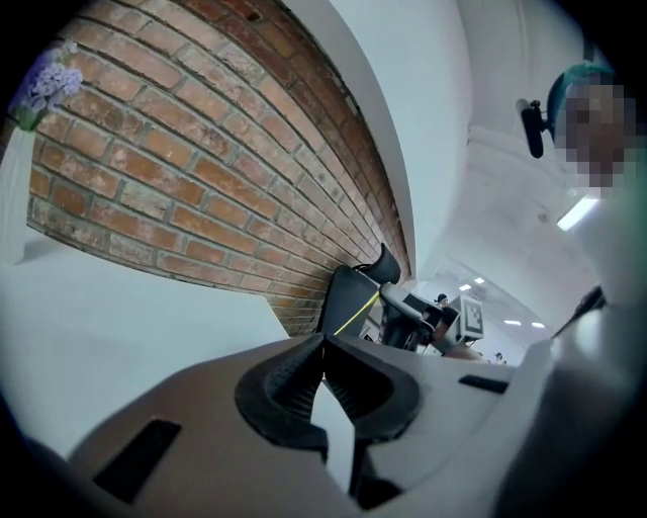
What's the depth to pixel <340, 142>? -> 0.422 m
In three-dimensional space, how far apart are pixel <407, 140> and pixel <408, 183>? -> 0.184 m
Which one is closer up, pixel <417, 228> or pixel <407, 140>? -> pixel <407, 140>
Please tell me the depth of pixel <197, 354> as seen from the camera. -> 0.216 m
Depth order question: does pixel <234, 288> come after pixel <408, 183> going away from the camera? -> no
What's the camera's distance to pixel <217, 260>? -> 0.372 m
